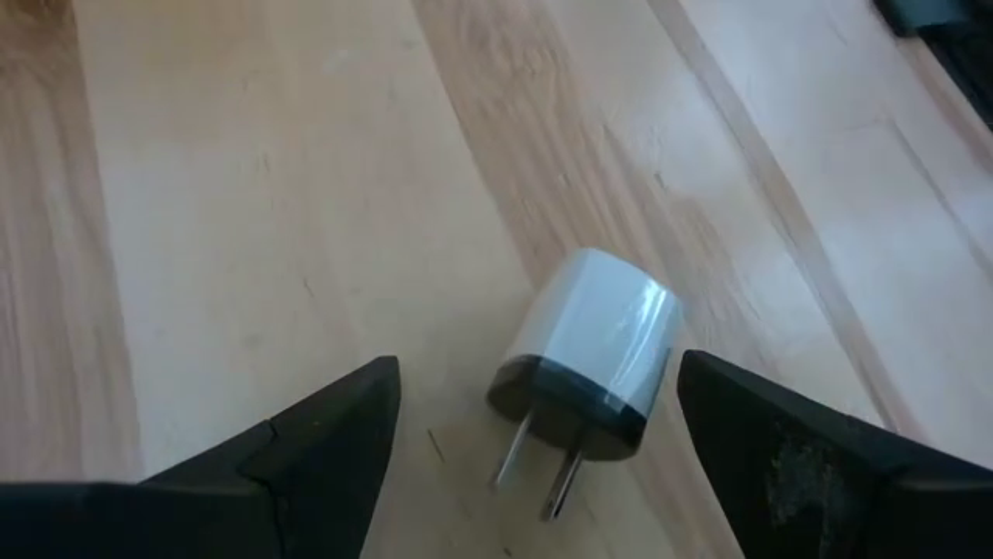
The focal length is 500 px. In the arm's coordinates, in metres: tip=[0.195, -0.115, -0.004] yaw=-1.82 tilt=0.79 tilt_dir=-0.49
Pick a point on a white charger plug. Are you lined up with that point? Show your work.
White charger plug: at (598, 350)
Going straight down, the gripper lands at: (546, 371)
Error right in the picture ≈ 0.005 m
Error up in the picture ≈ 0.000 m
Picture right, in the arm's axes = (cos(yaw), sin(yaw)) = (cos(-1.82), sin(-1.82)) = (-0.247, -0.969)
Picture up, in the arm's axes = (-sin(yaw), cos(yaw)) = (0.969, -0.247)
Move = error right * picture right + error up * picture up = 0.005 * (-0.247, -0.969) + 0.000 * (0.969, -0.247) = (-0.001, -0.005) m
New position = tip + move = (0.195, -0.115) + (-0.001, -0.005) = (0.194, -0.120) m
Length of the move = sqrt((-0.001)^2 + (-0.005)^2) = 0.005 m
Lined up (within 0.02 m)? 0.005 < 0.02, so yes
